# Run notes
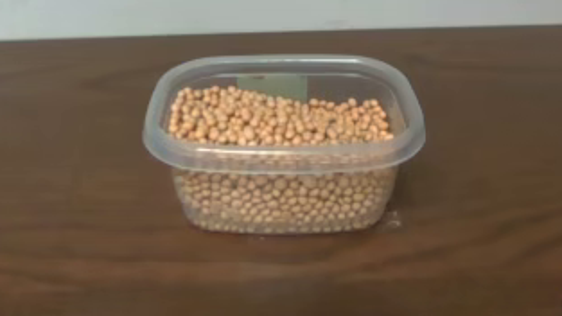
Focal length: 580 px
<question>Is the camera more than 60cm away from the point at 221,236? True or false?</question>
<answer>false</answer>
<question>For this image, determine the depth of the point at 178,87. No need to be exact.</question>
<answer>37cm</answer>
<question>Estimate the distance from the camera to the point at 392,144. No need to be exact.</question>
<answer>31cm</answer>
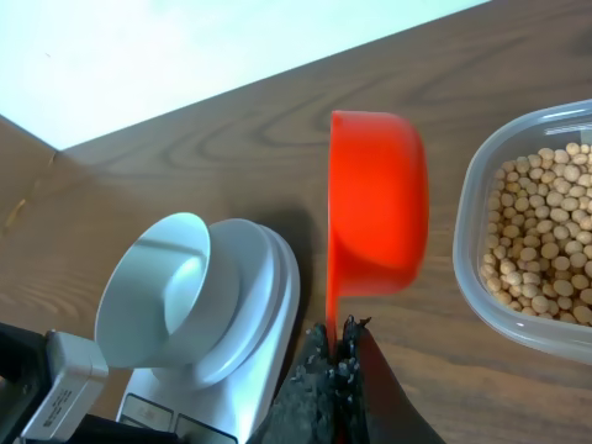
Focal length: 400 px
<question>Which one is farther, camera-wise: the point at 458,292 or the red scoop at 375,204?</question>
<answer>the point at 458,292</answer>
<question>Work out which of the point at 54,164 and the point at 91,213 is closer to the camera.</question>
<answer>the point at 91,213</answer>
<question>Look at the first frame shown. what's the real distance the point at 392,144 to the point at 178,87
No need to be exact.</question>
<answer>14cm</answer>
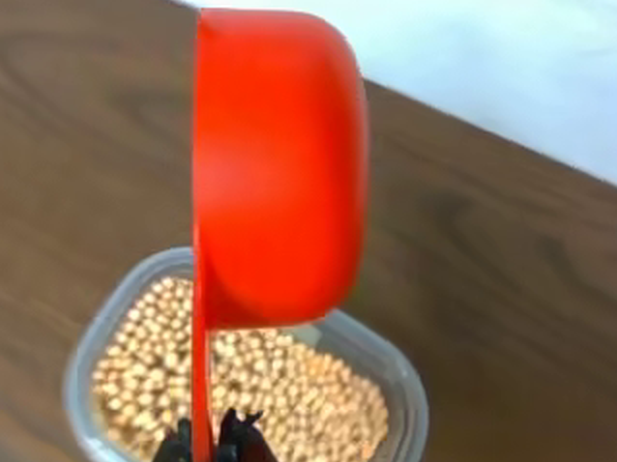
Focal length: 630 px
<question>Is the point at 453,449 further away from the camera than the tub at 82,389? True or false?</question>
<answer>true</answer>
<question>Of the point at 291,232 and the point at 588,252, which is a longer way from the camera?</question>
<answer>the point at 588,252</answer>
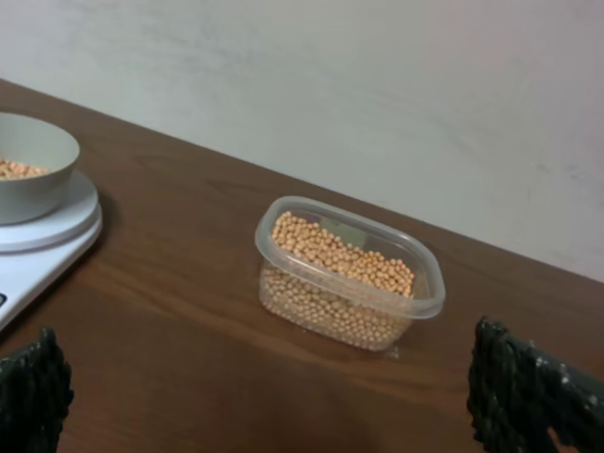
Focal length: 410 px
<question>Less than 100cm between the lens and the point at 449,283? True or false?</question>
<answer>true</answer>
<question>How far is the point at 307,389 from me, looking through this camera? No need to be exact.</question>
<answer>30cm</answer>
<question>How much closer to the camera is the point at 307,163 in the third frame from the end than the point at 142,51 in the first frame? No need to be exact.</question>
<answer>18cm</answer>
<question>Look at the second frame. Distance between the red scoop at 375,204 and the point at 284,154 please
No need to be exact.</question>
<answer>34cm</answer>
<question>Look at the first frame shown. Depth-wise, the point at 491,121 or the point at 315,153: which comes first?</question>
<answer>the point at 315,153</answer>
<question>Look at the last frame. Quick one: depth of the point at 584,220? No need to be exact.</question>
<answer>62cm</answer>
